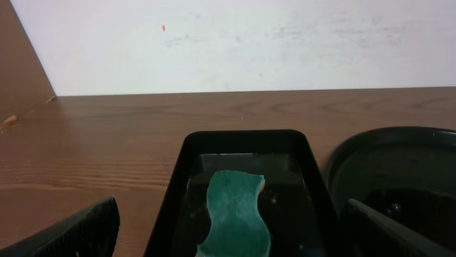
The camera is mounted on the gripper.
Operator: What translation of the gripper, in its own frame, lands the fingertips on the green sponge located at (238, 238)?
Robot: right: 0.4 inches, down: 4.9 inches and forward: 3.4 inches
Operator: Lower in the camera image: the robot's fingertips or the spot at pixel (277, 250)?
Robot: the spot at pixel (277, 250)
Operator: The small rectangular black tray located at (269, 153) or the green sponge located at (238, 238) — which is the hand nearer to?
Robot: green sponge
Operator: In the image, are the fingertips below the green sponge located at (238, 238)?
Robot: no
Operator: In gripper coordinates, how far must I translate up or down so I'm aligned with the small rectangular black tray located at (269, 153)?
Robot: down: 5.1 inches
